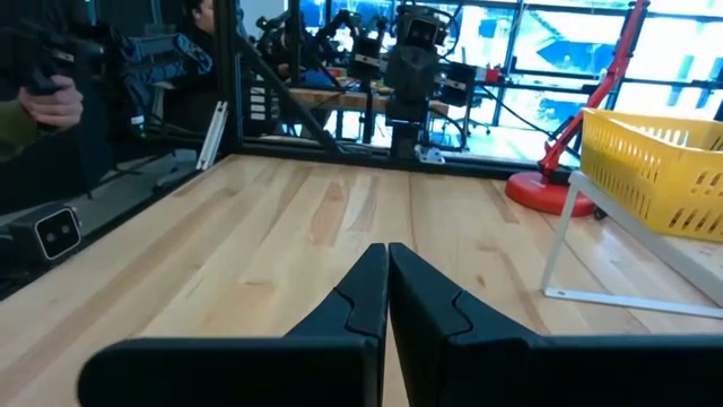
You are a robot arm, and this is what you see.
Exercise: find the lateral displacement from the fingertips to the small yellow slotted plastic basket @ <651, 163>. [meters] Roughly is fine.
right 0.16 m
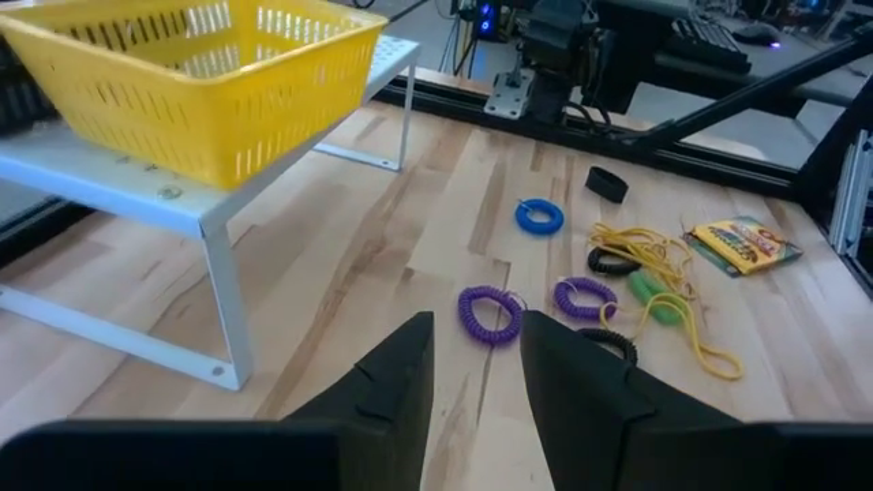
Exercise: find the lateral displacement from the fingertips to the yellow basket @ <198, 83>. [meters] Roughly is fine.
left 0.10 m
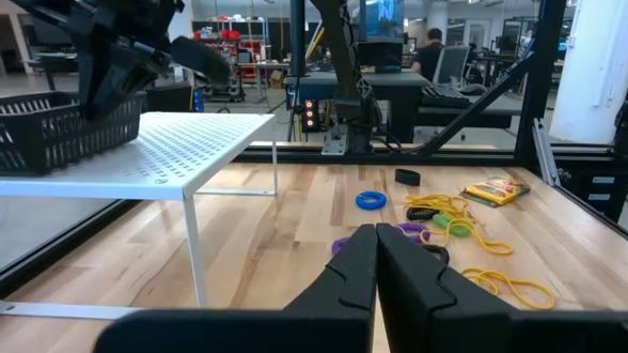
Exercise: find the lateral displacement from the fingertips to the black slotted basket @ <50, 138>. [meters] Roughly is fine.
left 0.25 m
